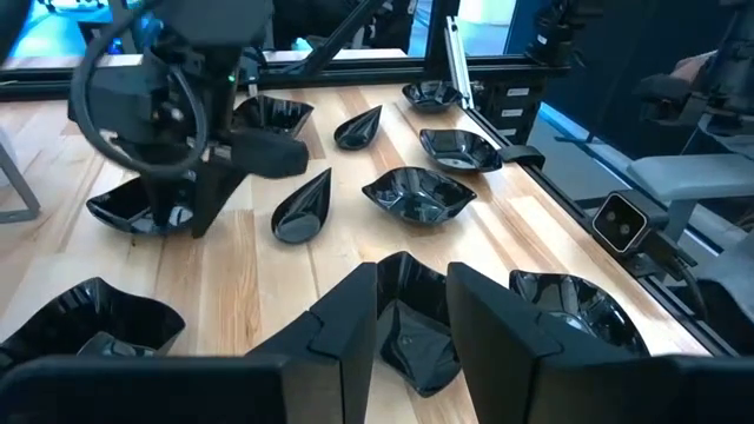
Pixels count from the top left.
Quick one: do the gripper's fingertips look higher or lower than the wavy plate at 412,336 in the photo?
Higher.
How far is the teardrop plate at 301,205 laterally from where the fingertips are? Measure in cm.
8.4 cm to the left.
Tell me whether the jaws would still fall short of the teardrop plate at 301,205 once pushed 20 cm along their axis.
Yes.
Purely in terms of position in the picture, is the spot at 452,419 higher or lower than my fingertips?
Lower.
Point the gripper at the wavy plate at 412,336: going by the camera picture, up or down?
Down.
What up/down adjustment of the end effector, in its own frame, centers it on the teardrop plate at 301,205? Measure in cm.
5.7 cm down.
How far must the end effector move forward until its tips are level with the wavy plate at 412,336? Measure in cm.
Approximately 12.9 cm.
